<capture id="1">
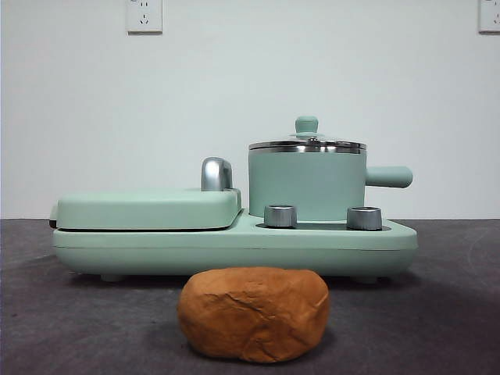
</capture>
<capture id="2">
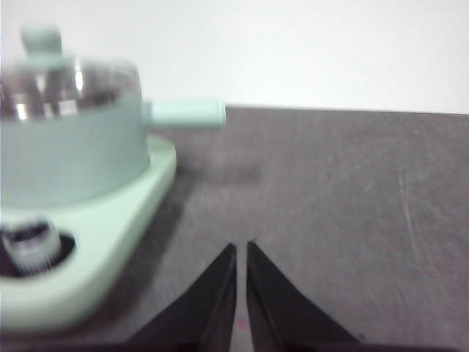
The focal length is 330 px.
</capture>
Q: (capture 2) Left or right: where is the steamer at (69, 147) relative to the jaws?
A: Left
